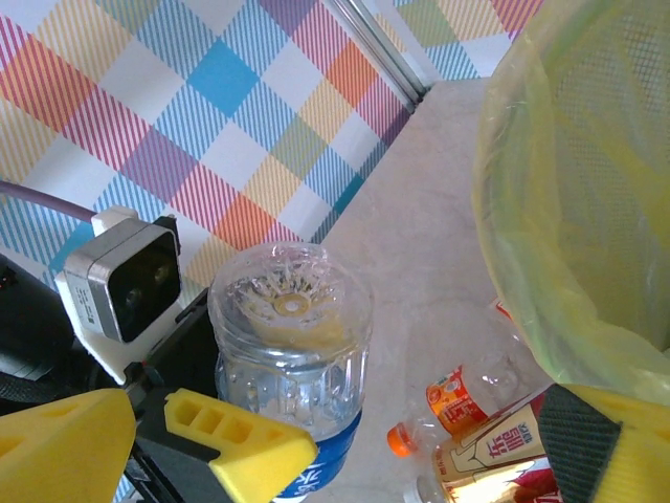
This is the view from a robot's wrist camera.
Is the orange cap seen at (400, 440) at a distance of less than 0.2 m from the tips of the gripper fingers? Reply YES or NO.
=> NO
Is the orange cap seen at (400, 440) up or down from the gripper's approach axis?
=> down
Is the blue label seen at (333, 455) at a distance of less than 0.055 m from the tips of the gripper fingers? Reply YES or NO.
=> NO
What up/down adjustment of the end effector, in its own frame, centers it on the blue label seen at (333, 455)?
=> 0.092 m down
